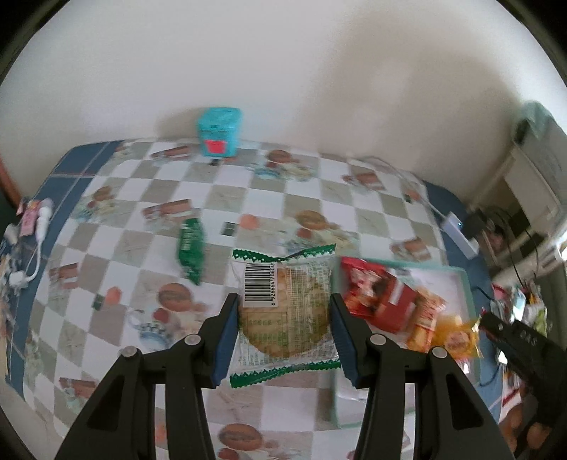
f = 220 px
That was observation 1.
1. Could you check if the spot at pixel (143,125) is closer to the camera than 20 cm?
No.
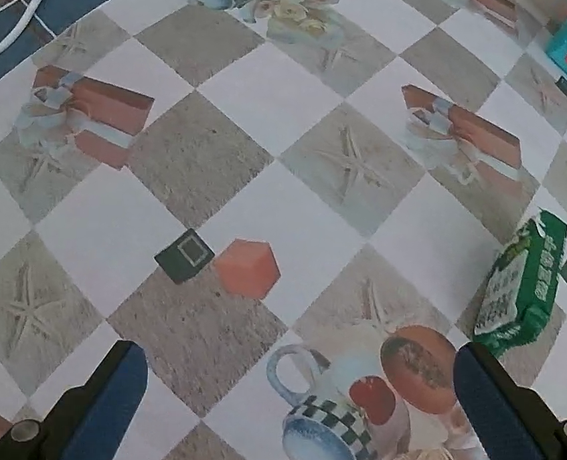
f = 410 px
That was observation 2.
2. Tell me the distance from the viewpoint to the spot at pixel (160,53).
23.7 cm.
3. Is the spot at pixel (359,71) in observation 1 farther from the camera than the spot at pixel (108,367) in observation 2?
Yes.
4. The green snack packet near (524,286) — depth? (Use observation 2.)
17.0 cm.
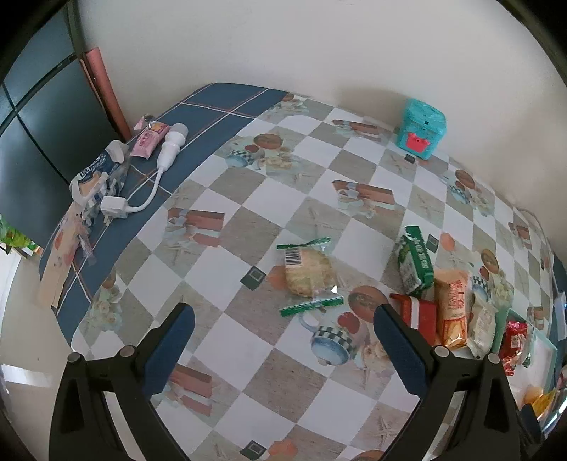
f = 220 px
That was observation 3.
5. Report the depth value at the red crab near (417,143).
29.9 cm.
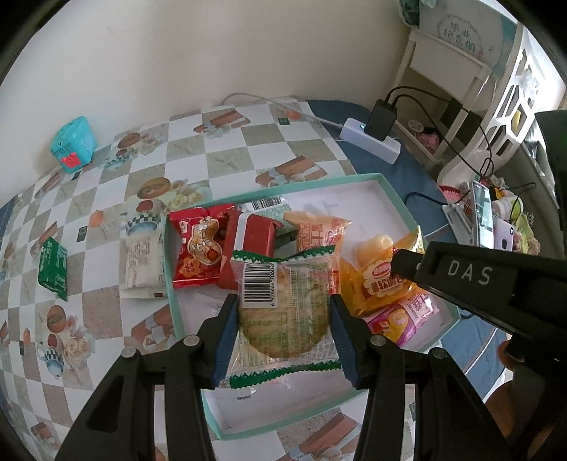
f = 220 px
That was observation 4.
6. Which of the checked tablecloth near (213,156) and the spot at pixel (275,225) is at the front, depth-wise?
The spot at pixel (275,225).
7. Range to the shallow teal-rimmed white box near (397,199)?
26.6 cm.
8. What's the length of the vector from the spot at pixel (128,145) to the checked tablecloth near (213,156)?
19.2 cm.
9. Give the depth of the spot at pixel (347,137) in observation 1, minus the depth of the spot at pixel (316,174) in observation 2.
21.1 cm.
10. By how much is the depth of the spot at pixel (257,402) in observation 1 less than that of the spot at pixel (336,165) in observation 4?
11.0 cm.
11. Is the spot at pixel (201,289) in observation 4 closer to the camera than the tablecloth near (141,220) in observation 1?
Yes.
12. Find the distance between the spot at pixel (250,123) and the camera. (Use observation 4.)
35.0 cm.
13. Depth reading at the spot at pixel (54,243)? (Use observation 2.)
19.1 cm.
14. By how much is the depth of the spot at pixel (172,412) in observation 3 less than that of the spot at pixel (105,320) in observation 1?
5.0 cm.
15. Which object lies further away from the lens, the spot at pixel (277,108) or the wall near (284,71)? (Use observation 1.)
The spot at pixel (277,108).
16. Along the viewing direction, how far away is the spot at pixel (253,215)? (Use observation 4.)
19.3 cm.
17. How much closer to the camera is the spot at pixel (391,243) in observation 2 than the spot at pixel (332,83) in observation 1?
11.8 cm.
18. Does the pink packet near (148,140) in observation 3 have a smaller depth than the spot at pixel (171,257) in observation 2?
No.
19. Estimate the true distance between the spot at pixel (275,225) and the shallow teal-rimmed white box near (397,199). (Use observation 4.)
18.7 cm.
